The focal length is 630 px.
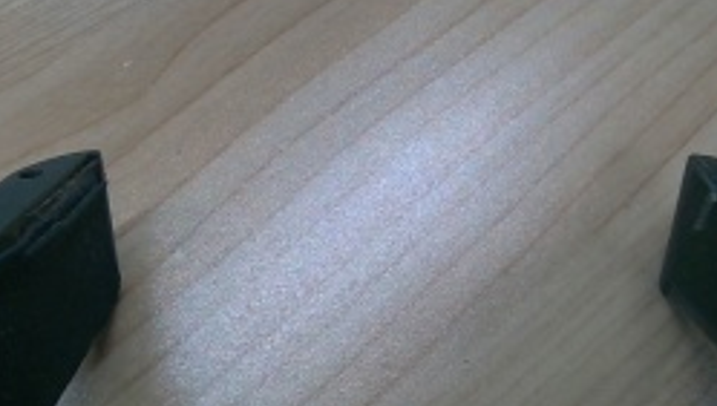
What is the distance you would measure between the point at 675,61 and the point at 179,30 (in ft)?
0.311

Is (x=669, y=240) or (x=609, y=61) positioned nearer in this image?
(x=669, y=240)

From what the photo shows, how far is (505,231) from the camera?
0.343ft

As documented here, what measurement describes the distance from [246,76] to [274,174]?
21 mm

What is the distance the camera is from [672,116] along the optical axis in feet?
0.375

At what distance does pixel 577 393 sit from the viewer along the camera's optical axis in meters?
0.095

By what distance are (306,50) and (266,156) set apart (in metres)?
0.023

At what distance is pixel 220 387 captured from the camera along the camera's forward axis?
0.094m

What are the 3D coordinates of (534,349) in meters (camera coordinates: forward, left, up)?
(0.097, -0.027, -0.023)

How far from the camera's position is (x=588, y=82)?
117mm

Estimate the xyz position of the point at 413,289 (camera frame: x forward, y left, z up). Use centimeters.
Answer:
(10.0, -0.9, -1.4)

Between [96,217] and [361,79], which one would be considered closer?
[96,217]

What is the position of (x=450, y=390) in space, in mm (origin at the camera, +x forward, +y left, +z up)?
(94, -14, -28)

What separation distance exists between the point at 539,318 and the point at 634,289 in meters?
0.017

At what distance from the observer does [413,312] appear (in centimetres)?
9.9

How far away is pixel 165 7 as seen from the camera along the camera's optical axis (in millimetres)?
120

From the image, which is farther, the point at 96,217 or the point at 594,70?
the point at 594,70

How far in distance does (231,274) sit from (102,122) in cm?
3.7

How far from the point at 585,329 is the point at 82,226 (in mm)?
75

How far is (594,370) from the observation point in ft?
0.316

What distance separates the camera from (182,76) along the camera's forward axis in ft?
0.375
